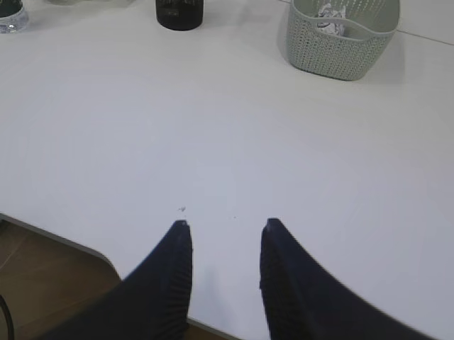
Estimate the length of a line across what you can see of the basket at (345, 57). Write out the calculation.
Real size ≈ 13.9 cm
Edges: (287, 40), (389, 40)
Apparent size = 389 − 287 = 102 px
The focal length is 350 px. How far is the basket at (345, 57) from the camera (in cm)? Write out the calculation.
Distance from the camera = focal length × real size / apparent size = 350 × 13.9 / 102 = 47.7 cm
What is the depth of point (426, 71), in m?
0.57
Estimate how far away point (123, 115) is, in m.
0.46
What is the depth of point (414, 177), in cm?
43.1
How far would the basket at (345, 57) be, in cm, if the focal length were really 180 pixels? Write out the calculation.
Distance from the camera = focal length × real size / apparent size = 180 × 13.9 / 102 = 24.5 cm
